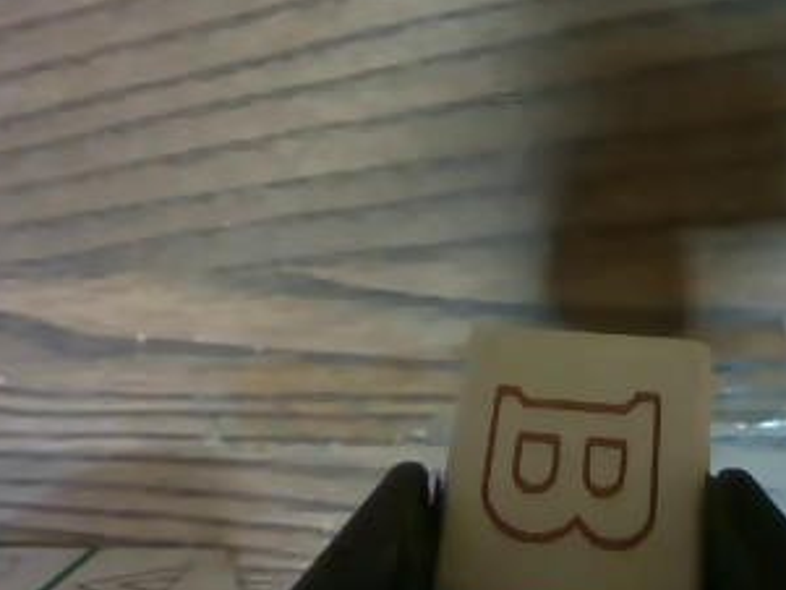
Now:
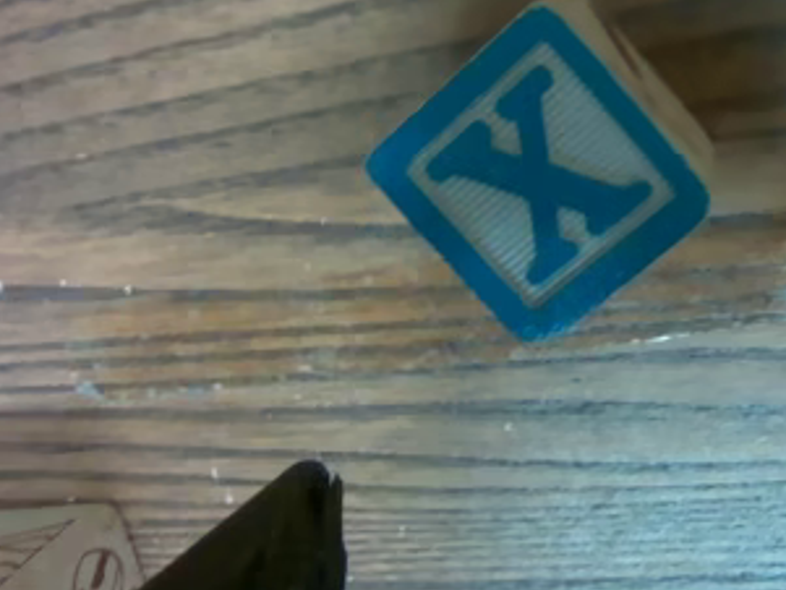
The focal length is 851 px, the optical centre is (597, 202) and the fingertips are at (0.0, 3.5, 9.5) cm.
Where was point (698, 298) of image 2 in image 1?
out of view
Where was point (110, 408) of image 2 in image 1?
[233, 458]
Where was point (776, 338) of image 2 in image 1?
out of view
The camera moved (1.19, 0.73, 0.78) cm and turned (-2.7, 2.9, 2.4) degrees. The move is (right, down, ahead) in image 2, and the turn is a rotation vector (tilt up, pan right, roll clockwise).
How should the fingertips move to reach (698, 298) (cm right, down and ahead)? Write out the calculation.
Match in image 1: out of view, so can't triangulate
Estimated depth ≈ 13.0 cm
Right of the camera = (x − centre x) × depth / focal length = (698 − 597) × 13.0 / 851 = 1.5 cm
Down from the camera = (y − centre y) × depth / focal length = (298 − 202) × 13.0 / 851 = 1.5 cm
From the fingertips = (right, down, depth) − fingertips = (1.5, 1.5, 13.0) − (0.0, 3.5, 9.5) = (1.5, -2.0, 3.5) cm
Between the fingers? no
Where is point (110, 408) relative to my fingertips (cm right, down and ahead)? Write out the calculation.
Match in image 1: (233, 458)
Lens distortion: small
Without the rotation = (233, 458) rotated by (2.7, -2.9, -2.4) degrees = (197, 436)
Shift in x = 197 − 110 = 87 px
Pixels from centre = 197 − 597 = -400 px
Depth = (focal length × move right − pixels from centre × move ahead) / shift = (851 × 1.19 − (-400) × 0.78) / 87 = (1012.69 − (-312)) / 87 = 1324.69 / 87 = 15.2 cm
Right of the camera = (x − centre x) × depth / focal length = (110 − 597) × 15.2 / 851 = -8.7 cm
Down from the camera = (y − centre y) × depth / focal length = (408 − 202) × 15.2 / 851 = 3.7 cm
From the fingertips = (right, down, depth) − fingertips = (-8.7, 3.7, 15.2) − (0.0, 3.5, 9.5) = (-8.7, 0.2, 5.7) cm
Between the fingers? no
